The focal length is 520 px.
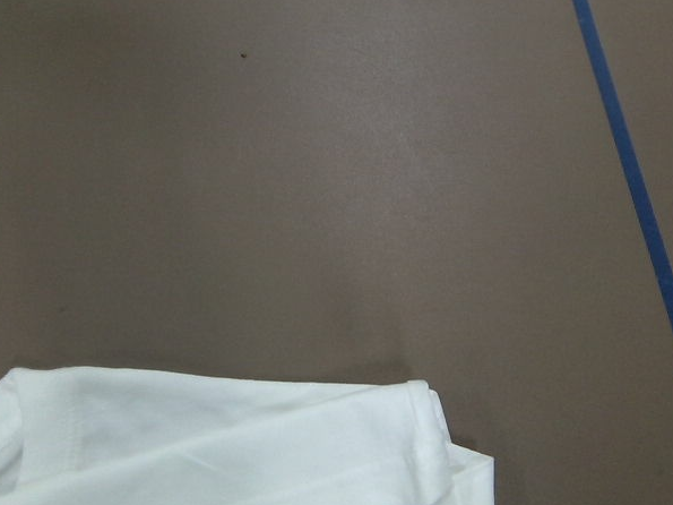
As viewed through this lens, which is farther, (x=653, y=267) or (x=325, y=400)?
(x=653, y=267)

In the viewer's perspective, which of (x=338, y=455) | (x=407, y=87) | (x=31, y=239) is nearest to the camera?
(x=338, y=455)

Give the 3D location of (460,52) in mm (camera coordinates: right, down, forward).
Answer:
(76, -123, 320)

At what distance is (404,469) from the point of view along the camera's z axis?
0.846ft

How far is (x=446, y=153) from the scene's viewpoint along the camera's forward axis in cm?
30.3

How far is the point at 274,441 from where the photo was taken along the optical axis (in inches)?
10.28

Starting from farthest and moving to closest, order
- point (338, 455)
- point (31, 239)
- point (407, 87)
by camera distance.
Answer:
point (407, 87) → point (31, 239) → point (338, 455)

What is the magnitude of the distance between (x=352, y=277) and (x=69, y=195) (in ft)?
0.532

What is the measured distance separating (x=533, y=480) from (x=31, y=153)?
12.65 inches

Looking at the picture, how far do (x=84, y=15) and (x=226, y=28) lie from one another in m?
0.086

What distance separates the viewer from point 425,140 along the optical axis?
30.5cm

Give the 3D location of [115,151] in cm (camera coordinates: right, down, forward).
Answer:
(-12.5, -5.7, 29.9)

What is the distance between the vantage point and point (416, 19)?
32.5cm

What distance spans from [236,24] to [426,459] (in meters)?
0.271

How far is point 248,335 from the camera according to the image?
0.901 feet

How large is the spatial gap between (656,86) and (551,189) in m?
0.100

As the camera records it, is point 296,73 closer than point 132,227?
No

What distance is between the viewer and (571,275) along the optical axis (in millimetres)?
286

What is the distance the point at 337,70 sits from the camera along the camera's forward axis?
315mm

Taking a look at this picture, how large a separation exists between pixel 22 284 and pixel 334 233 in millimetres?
167

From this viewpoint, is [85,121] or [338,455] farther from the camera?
[85,121]

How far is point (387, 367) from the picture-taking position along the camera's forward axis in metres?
0.272

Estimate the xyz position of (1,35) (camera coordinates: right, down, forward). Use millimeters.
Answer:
(-199, -129, 315)
